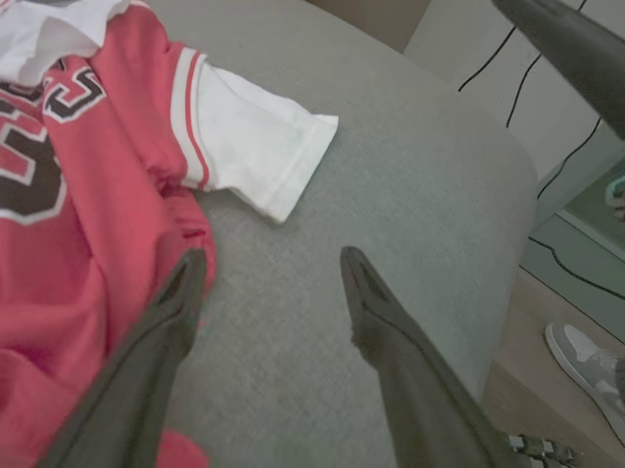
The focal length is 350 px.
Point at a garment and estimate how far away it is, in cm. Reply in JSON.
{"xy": [12, 217], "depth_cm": 11.5}
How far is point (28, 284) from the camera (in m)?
0.111
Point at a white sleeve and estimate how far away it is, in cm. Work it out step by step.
Position in the image: (265, 140)
Endpoints: (194, 122), (312, 171)
Apparent size = sqrt((312 - 194)^2 + (171 - 122)^2) = 128 px
Real size: about 8.3 cm
Depth = focal length * real size / apparent size = 350 * 8.3 / 128 = 22.7 cm
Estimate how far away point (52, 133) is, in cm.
14.5
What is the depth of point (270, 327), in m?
0.165
